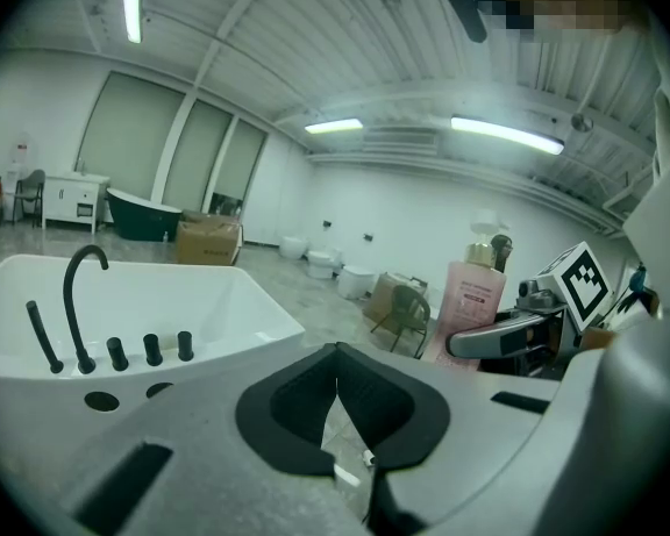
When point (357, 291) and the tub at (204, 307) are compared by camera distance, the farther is point (357, 291).
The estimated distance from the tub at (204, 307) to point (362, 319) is 1.89 m.
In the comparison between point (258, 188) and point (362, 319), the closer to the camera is point (362, 319).
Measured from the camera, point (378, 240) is 3.33 m away.
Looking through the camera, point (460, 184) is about 2.44 m away.
